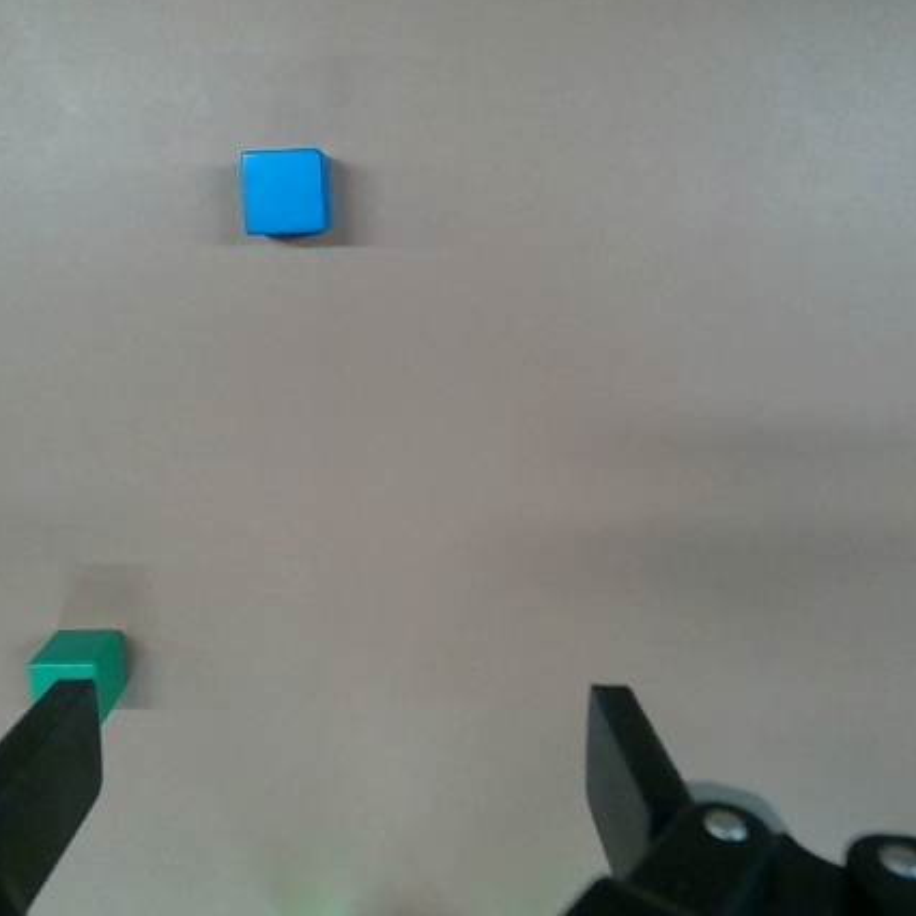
fingertips to the blue block at pixel (284, 183), full move in tool frame pls
Use millimetres. Roughly is fine. Answer in a sentence. The displacement from the fingertips to the blue block at pixel (284, 183) in the end-effector frame is 60 mm to the left, 152 mm up and 362 mm forward.
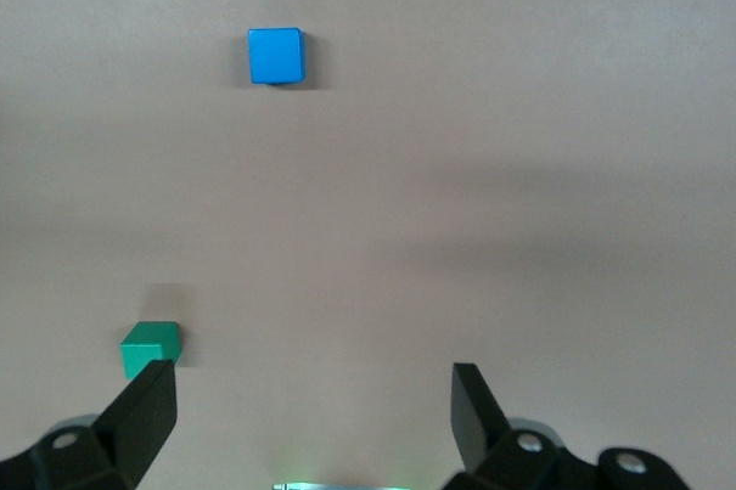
fingertips to the blue block at pixel (277, 55), full move in tool frame pls
Use millimetres. Roughly is fine. Answer in a sentence. The displacement from the fingertips to the blue block at pixel (277, 55) in the end-effector frame is 54 mm to the left, 166 mm up and 302 mm forward.
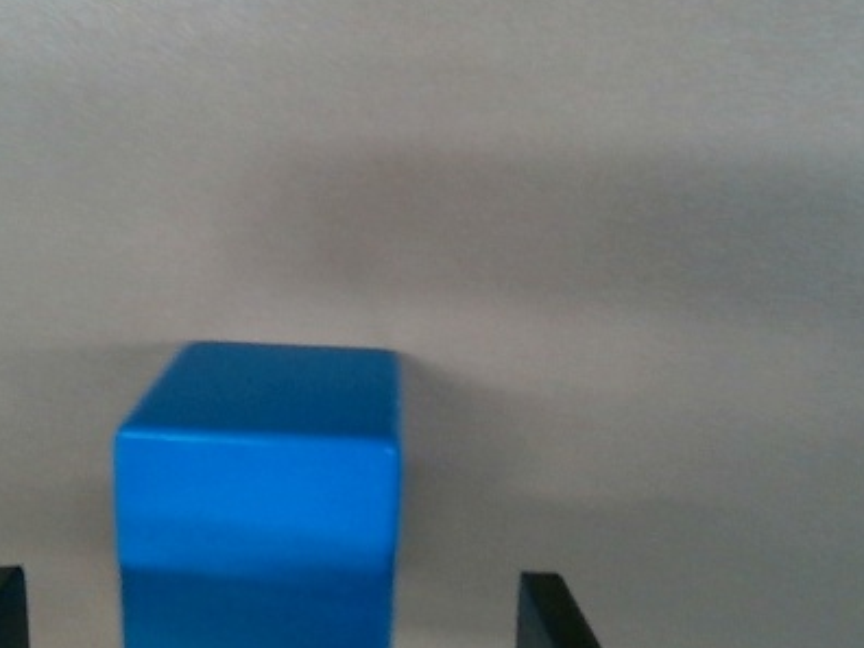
fingertips to the blue block at pixel (256, 459), full move in tool frame pls
Use millimetres. Roughly is fine. Answer in a sentence. The displacement from the fingertips to the blue block at pixel (256, 459) in the end-effector frame is 3 mm to the left, 34 mm up and 20 mm back.
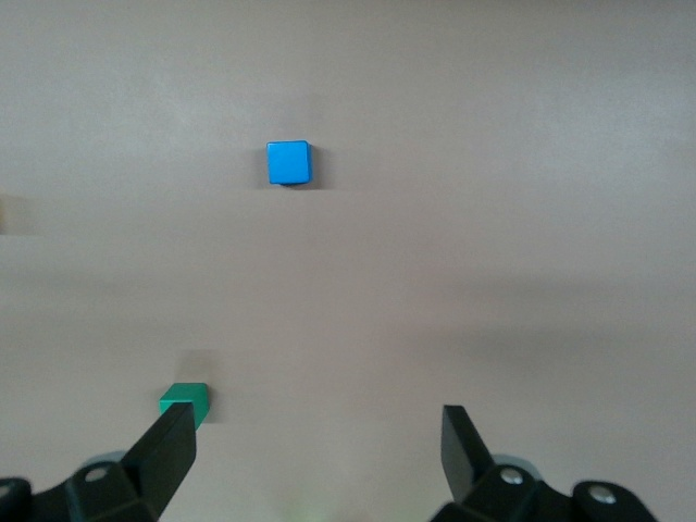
fingertips to the blue block at pixel (288, 157), full move in tool frame pls
Use millimetres. Roughly is fine. Answer in a sentence. The displacement from the fingertips to the blue block at pixel (288, 157) in the end-effector frame is 61 mm to the left, 146 mm up and 364 mm forward.
